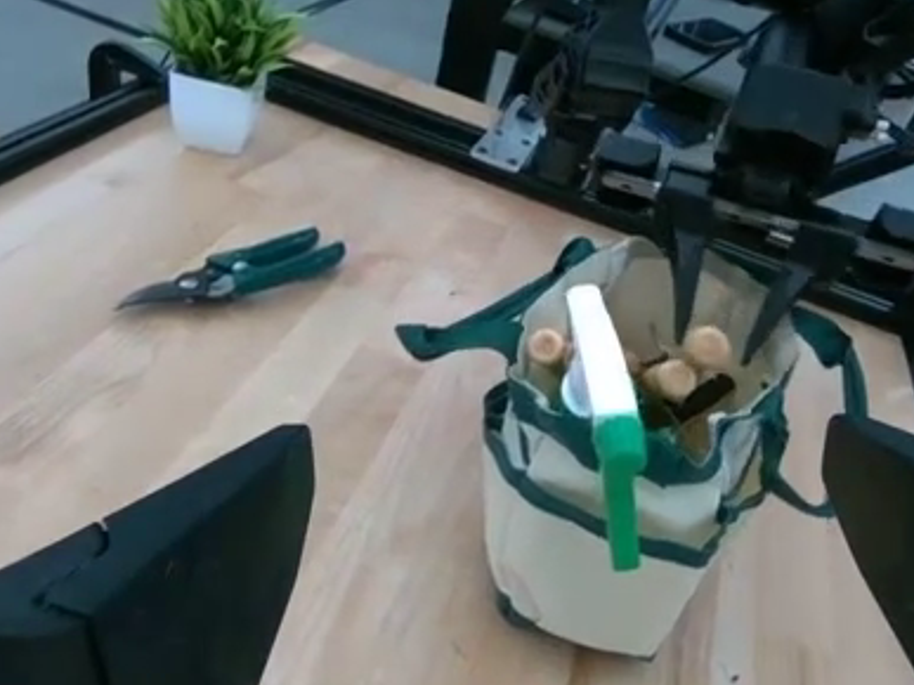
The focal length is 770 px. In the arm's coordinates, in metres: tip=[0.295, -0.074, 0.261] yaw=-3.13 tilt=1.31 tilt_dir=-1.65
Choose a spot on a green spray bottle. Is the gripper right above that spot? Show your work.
Green spray bottle: pixel (605, 405)
Where the gripper would land: below the image
Error right in the image ≈ 0.052 m
Error up in the image ≈ 0.104 m
Image right, in the arm's axes = (cos(yaw), sin(yaw)) = (cos(-3.13), sin(-3.13)) = (-1.000, -0.012)
Image up, in the arm's axes = (-sin(yaw), cos(yaw)) = (0.012, -1.000)
Move = error right × image right + error up × image up = 0.052 × (-1.000, -0.012) + 0.104 × (0.012, -1.000) = (-0.051, -0.105) m
New position = tip + move = (0.295, -0.074) + (-0.051, -0.105) = (0.244, -0.179) m
Distance to move = √((-0.051)² + (-0.105)²) = 0.117 m
Lined up (within 0.02 m)? 0.117 ≥ 0.02, so no
